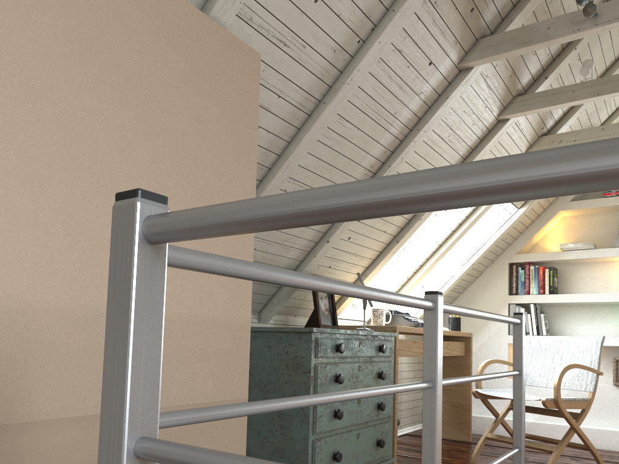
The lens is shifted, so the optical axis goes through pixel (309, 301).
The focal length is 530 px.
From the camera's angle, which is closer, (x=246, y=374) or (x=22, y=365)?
(x=22, y=365)

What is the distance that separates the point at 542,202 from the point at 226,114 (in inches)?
128

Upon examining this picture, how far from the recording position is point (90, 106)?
1.10 metres

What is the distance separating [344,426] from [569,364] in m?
1.32

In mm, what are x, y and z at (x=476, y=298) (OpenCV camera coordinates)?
(1397, -19, 4442)

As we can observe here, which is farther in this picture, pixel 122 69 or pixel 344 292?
pixel 122 69

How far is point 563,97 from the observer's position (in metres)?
2.54

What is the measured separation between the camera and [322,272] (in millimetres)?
2858

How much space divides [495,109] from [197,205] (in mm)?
1923

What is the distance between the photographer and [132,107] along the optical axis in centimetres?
118

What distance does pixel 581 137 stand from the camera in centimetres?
304

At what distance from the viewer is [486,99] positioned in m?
2.54

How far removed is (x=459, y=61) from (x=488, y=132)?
2.14 feet

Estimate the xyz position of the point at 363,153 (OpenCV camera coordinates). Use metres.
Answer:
(0.23, -0.64, 2.30)

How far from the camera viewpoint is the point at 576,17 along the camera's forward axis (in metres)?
1.97

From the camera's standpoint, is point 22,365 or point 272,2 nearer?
point 22,365

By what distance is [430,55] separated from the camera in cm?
208

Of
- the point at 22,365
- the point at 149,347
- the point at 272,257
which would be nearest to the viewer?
the point at 149,347

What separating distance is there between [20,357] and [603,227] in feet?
14.0

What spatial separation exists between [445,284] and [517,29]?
2.23 meters

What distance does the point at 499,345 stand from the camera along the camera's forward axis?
430 cm

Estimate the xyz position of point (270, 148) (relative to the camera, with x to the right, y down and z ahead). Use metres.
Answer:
(-0.14, -0.56, 1.95)

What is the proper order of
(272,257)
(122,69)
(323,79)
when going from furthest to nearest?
(272,257)
(323,79)
(122,69)
